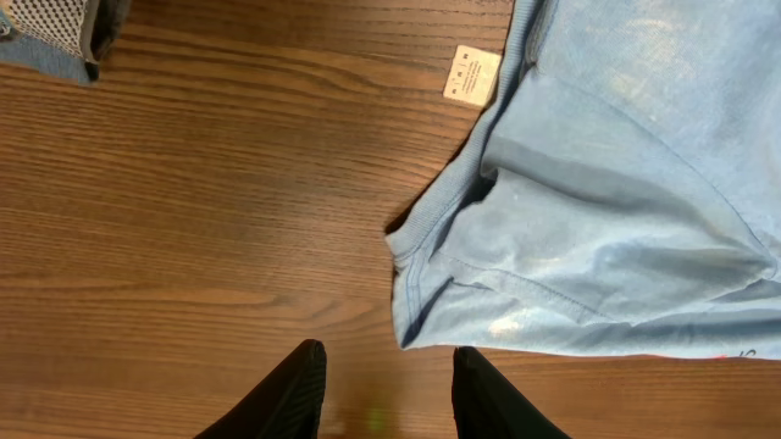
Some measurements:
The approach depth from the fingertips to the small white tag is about 0.143 m.
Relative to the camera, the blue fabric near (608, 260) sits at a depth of 0.265 m.
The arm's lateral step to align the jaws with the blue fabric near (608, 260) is 0.145 m right.
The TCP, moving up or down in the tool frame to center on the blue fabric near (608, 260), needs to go 0.069 m down.
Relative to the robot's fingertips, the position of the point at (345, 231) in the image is higher.
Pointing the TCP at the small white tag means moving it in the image up.
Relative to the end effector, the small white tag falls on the right.
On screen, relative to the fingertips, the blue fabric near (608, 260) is higher.
